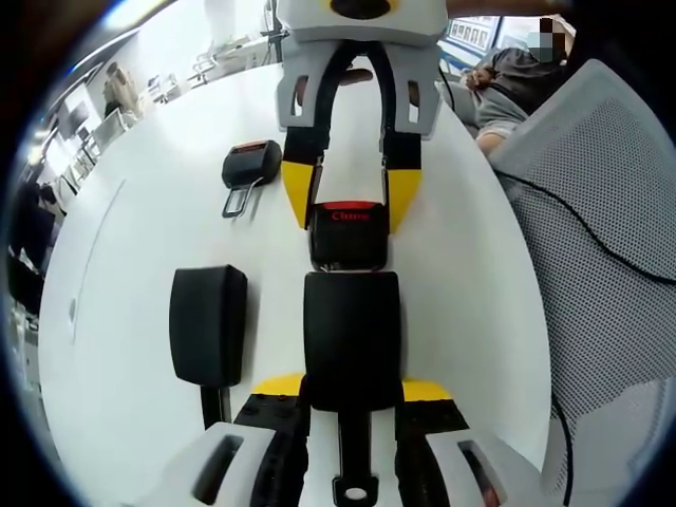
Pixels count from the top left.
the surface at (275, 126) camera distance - 22 cm
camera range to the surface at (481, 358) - 13 cm
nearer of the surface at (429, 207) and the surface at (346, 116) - the surface at (429, 207)
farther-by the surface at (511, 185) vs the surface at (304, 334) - 8 cm
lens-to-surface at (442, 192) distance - 18 cm
